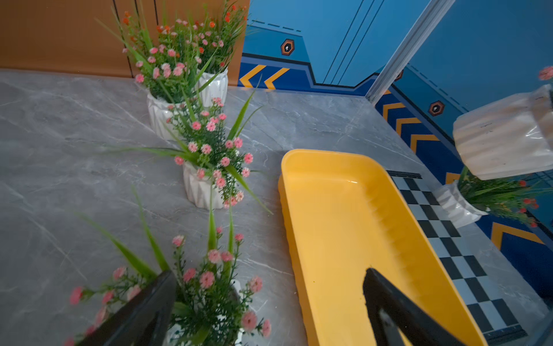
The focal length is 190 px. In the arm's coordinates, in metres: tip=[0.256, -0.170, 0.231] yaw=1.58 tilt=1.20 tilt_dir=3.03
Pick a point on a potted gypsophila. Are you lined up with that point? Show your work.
Potted gypsophila: at (212, 315)
Spot straight below the gripper: (236, 307)
Gap right in the image ≈ -0.019 m
Gap up in the image ≈ -0.005 m
Image right, in the arm's axes = (cos(yaw), sin(yaw)) = (cos(1.58), sin(1.58)) = (-0.009, 1.000)
Image up, in the arm's axes = (-sin(yaw), cos(yaw)) = (-1.000, -0.009)
Move = gap right × image right + gap up × image up = -0.019 × (-0.009, 1.000) + (-0.005) × (-1.000, -0.009) = (0.005, -0.019) m
Goal = tip + move = (0.256, -0.170) + (0.005, -0.019) = (0.261, -0.189) m
Distance to move = √(0.005² + (-0.019)²) = 0.01965 m
Lined up (within 0.02 m)? 0.01965 < 0.02, so yes
